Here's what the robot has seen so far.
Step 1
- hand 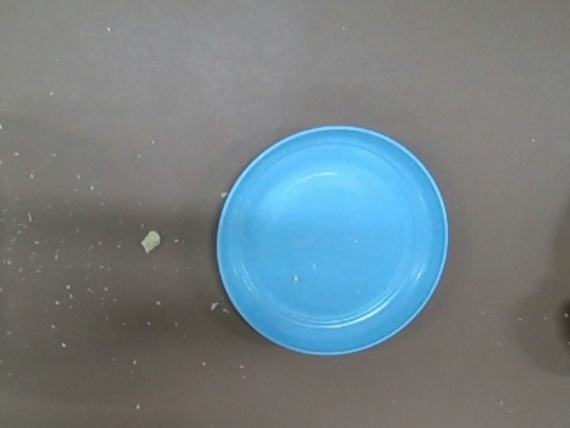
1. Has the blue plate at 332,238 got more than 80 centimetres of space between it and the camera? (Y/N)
N
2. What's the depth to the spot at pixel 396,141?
49.5 centimetres
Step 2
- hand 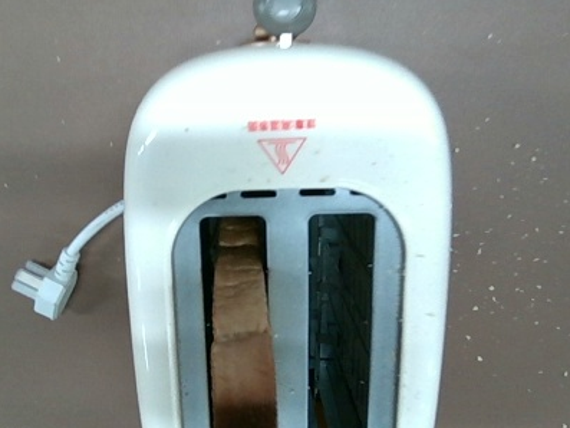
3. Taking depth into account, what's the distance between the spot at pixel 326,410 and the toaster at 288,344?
5.6 centimetres
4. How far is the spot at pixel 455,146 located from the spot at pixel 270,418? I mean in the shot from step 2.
26.1 centimetres
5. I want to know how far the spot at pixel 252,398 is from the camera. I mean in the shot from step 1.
51.2 centimetres
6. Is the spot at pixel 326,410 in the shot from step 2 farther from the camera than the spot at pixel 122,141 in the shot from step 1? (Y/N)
N
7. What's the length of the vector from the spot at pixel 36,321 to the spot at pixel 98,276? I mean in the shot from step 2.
5.8 centimetres
